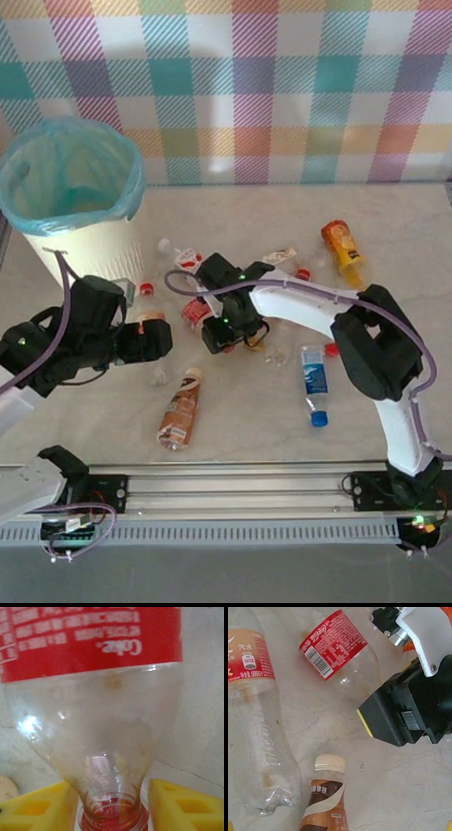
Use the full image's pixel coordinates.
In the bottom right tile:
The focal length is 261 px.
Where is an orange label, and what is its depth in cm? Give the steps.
Pixel: (236, 659)
Edges: (229, 630), (239, 679)
Apparent span = sqrt((239 - 229)^2 + (679 - 630)^2) = 50 px
Actual span ≈ 4.3 cm
Distance = focal length * actual span / apparent span = 261 * 4.3 / 50 = 22.4 cm
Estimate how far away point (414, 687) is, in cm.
20.2
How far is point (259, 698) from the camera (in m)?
0.23
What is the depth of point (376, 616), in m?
0.21
